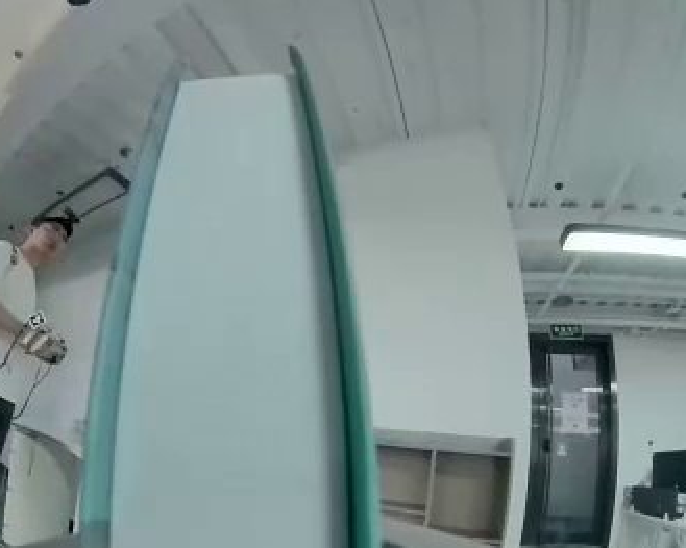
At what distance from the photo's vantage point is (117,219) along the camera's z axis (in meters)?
2.377

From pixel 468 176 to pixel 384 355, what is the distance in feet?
3.260

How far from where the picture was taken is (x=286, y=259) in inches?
3.31

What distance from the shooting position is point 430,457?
103.0 centimetres

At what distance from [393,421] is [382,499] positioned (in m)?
0.293

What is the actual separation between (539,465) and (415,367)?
2759 millimetres

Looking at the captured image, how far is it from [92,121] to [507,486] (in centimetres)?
270.8

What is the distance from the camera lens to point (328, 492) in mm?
56

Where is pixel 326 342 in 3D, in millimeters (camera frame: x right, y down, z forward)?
(-4, 16, 74)

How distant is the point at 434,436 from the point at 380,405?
235 millimetres

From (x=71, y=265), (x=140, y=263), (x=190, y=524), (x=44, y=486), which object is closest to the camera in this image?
(x=190, y=524)

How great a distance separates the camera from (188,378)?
6.2 centimetres

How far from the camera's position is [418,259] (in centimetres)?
145.3

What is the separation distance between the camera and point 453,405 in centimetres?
111.2

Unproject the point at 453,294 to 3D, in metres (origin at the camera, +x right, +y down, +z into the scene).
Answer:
(0.455, 0.074, 1.332)

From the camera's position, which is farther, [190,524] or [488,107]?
[488,107]

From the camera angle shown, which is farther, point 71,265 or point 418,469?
point 71,265

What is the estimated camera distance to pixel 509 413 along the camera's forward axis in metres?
1.053

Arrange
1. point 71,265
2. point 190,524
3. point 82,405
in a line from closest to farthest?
point 190,524, point 82,405, point 71,265

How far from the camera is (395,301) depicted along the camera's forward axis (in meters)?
1.378

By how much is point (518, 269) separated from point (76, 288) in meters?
3.191

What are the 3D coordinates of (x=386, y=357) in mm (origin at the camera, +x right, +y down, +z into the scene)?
(184, 327, 1261)

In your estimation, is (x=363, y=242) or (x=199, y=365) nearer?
(x=199, y=365)
